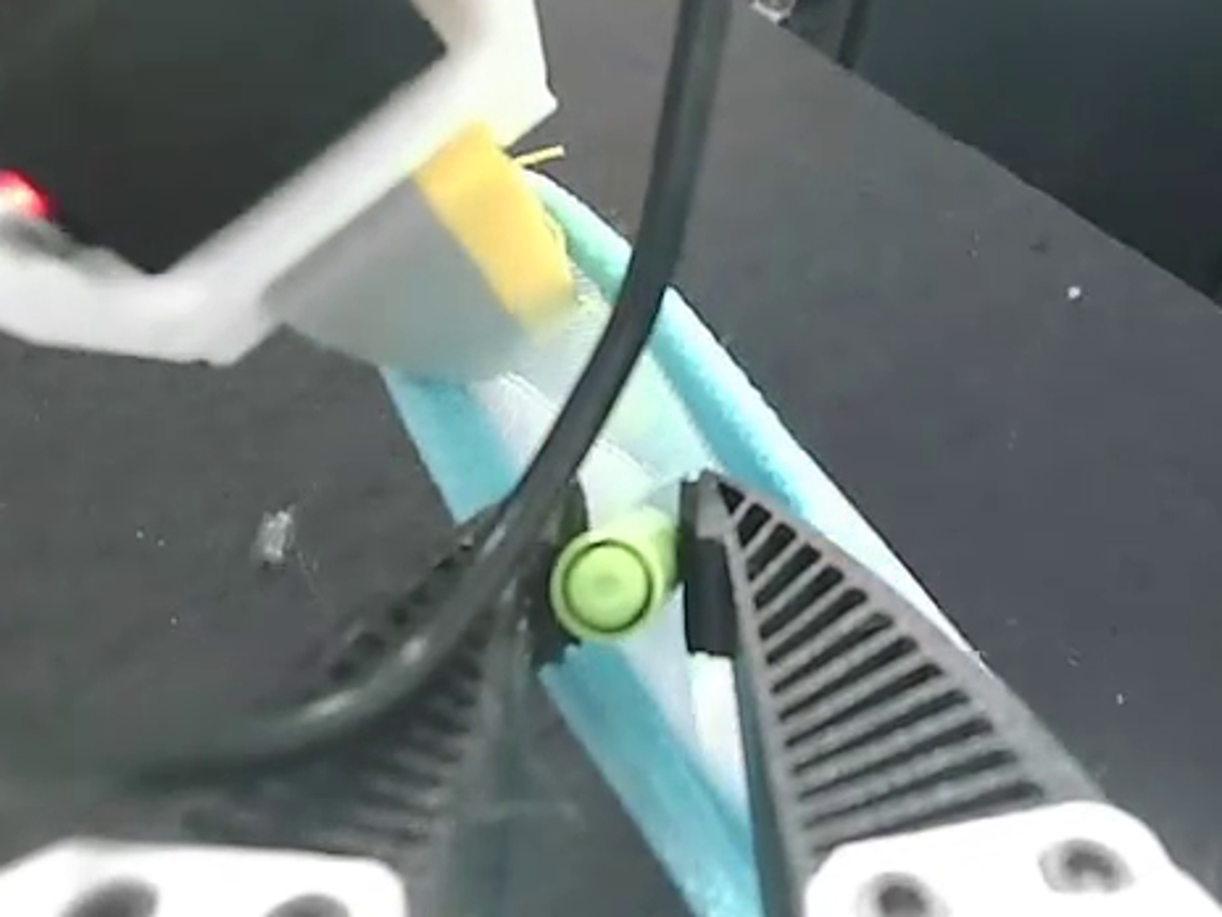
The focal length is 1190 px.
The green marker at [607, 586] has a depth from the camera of 12.2 cm.
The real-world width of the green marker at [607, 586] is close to 1.4 cm.
